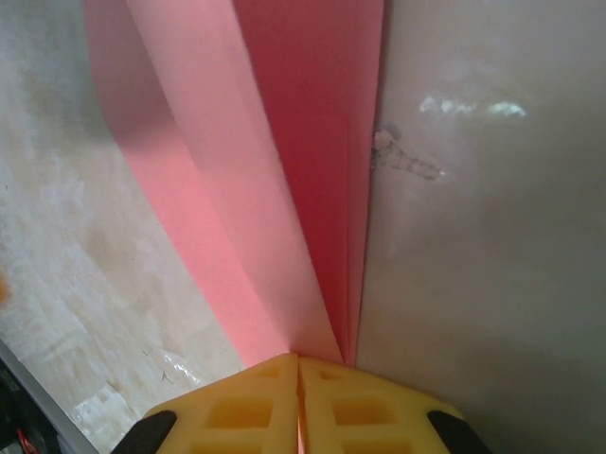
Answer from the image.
How far away does the surface at (266, 235) sit from the point where this was shot?
approx. 8.5 cm
What's the 3D distance the surface at (266, 235) to the surface at (36, 327)?
approx. 25.0 cm
How far off is the surface at (383, 402) from whoever took this picture?
approx. 6.8 cm
Is the surface at (588, 233) more than 3 cm from where the picture was taken?
yes
Say which is nearer to the lens: the surface at (57, 228) or the surface at (92, 201).
the surface at (92, 201)
Tell me how far it is between the surface at (57, 228) and the surface at (364, 376).
approx. 16.1 cm
I need the actual distance from the surface at (92, 201) to the surface at (383, 402), not the on-screen one.
approx. 12.5 cm
